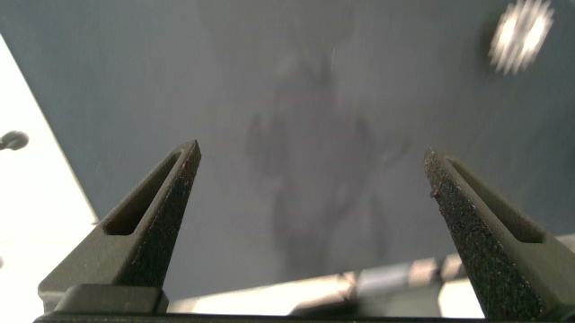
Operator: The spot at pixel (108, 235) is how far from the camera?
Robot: The depth is 75 millimeters.
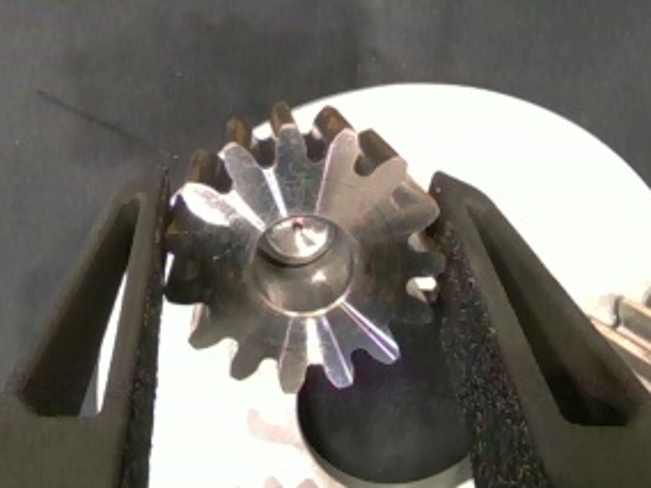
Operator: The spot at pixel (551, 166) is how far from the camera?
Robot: The depth is 164 millimeters.
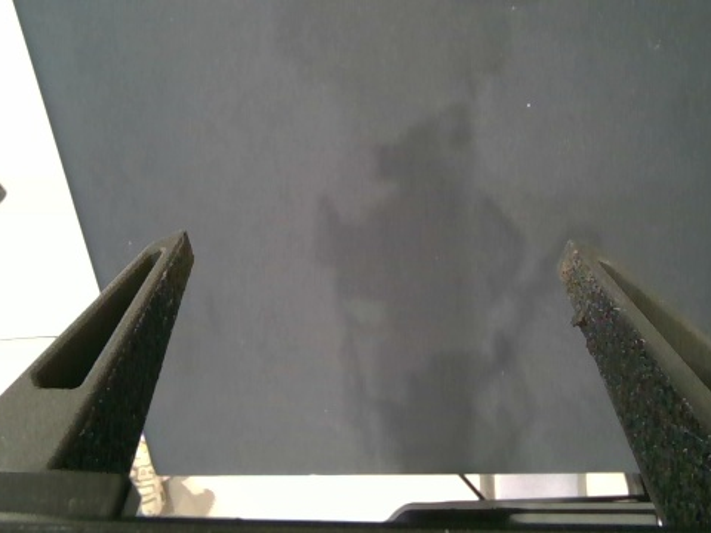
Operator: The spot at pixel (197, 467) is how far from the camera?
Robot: The depth is 399 millimeters.
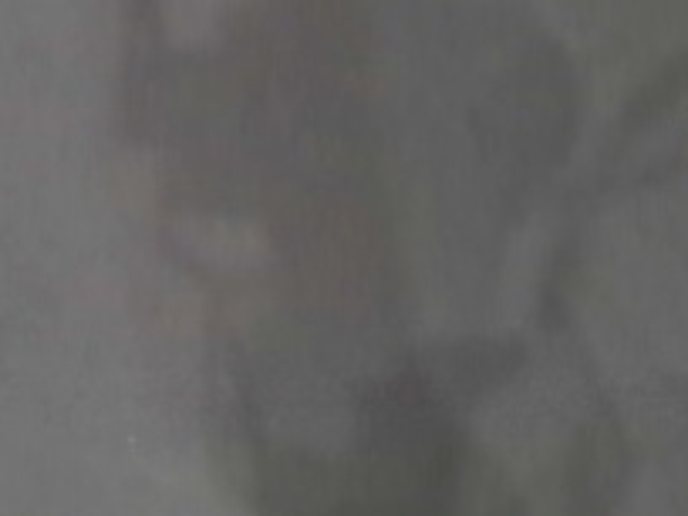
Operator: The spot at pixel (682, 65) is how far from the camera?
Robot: The depth is 322 millimeters.
